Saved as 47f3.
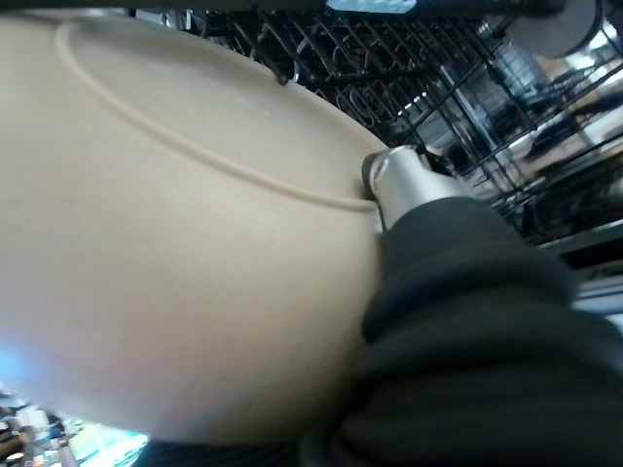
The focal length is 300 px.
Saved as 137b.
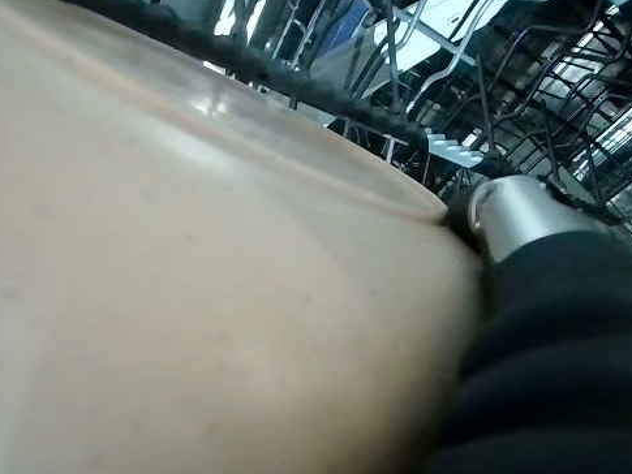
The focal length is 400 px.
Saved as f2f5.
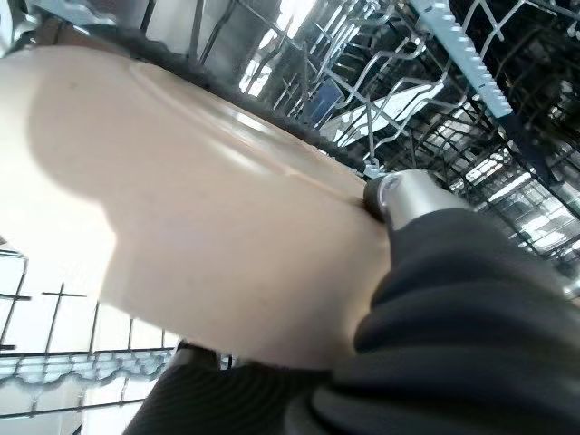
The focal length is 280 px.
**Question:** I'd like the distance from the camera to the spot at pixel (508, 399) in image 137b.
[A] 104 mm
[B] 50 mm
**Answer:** [B] 50 mm

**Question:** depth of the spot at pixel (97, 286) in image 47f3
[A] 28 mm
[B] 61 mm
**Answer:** [B] 61 mm

